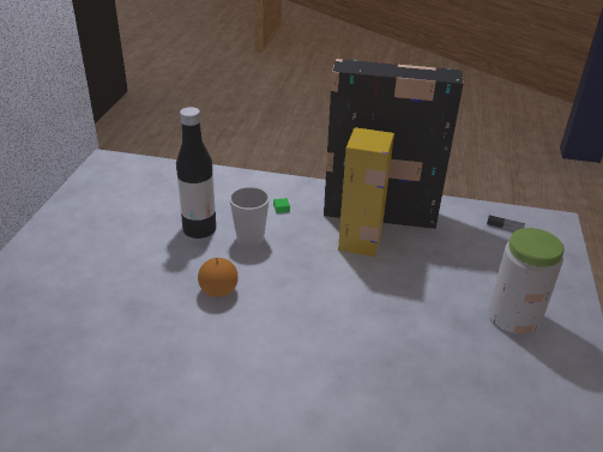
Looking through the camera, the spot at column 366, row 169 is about 100.3 cm away.
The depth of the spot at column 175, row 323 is 96.3 cm.
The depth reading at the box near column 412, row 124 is 105.4 cm.
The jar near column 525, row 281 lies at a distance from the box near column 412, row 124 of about 31.9 cm.
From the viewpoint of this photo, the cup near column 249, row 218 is 106.8 cm away.
